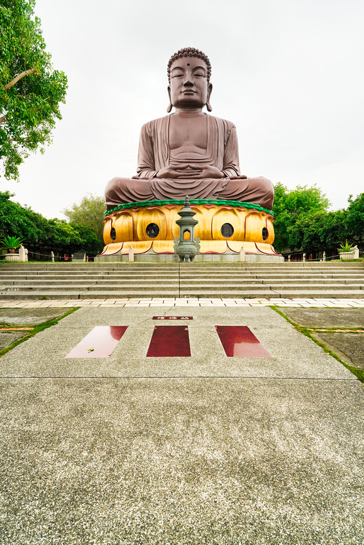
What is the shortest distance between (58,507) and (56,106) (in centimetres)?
1437

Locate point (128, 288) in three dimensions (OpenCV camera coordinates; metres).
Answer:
(-1.40, 0.43, 7.32)

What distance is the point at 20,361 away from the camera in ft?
8.73

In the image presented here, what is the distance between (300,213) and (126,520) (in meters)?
40.0

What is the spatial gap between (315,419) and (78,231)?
3820 centimetres

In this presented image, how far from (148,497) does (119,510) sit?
0.12 m

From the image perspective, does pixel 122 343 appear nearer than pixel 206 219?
Yes

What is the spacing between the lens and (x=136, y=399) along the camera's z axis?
1.96 m

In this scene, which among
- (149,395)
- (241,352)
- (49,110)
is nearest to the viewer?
(149,395)

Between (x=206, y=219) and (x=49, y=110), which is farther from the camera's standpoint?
(x=206, y=219)

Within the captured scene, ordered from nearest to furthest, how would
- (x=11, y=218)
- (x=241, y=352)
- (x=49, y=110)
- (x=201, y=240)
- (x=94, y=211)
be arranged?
1. (x=241, y=352)
2. (x=49, y=110)
3. (x=201, y=240)
4. (x=11, y=218)
5. (x=94, y=211)

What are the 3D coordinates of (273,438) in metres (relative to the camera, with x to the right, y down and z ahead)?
(0.50, 0.90, 1.53)

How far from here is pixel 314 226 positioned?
1199 inches

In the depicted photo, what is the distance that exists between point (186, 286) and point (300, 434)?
595cm

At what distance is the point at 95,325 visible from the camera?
4039 millimetres

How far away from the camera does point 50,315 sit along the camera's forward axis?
4.70 m

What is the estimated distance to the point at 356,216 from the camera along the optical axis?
2420 centimetres

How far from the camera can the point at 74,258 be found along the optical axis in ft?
99.1

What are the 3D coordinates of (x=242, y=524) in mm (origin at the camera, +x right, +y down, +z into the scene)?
(227, 938, 1048)

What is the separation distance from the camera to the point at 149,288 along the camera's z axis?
7219 millimetres

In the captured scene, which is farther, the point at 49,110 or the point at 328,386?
the point at 49,110

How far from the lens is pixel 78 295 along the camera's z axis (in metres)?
6.57

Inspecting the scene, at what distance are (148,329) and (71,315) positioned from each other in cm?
167
